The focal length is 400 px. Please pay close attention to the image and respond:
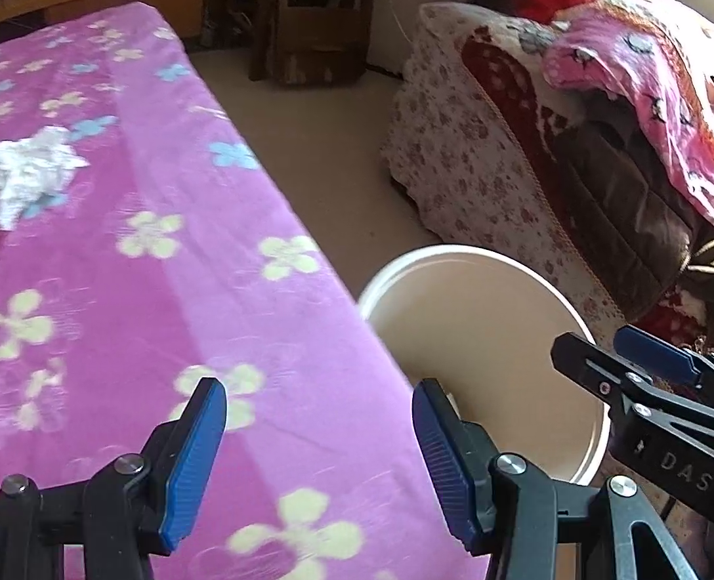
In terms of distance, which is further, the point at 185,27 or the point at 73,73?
the point at 185,27

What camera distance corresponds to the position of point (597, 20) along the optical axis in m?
0.433

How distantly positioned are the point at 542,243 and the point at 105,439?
651mm

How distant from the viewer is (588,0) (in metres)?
0.587

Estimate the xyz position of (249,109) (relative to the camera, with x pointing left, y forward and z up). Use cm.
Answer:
(31.5, 109.3, 54.2)

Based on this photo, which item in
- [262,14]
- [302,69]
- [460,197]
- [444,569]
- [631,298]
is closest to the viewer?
[444,569]

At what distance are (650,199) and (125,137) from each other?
24.44 inches

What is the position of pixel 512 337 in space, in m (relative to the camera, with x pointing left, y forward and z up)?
(-0.175, 0.429, -0.053)

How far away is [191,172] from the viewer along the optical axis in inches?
9.53

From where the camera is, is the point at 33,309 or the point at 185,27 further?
the point at 185,27

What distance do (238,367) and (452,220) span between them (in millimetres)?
727

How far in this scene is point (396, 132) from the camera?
2.948 ft

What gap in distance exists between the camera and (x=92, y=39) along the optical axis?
0.360m

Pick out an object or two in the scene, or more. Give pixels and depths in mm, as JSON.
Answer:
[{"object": "worktop", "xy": [160, 293], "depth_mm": 185}]

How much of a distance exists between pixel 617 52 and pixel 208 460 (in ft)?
2.054

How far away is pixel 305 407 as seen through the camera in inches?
6.72

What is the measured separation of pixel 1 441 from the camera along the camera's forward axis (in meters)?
0.116

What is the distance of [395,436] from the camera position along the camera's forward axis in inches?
6.82
